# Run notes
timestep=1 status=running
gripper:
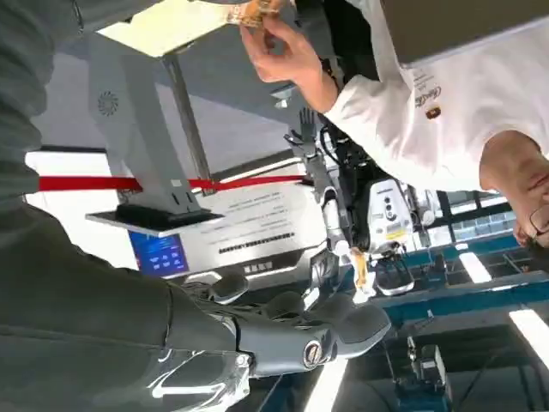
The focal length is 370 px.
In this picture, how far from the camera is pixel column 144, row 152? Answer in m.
1.40
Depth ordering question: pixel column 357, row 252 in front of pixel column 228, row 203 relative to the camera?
Yes
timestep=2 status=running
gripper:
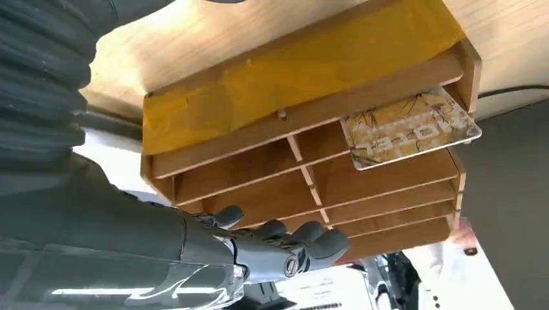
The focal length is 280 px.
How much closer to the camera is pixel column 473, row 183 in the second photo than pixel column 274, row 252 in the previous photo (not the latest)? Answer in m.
7.28
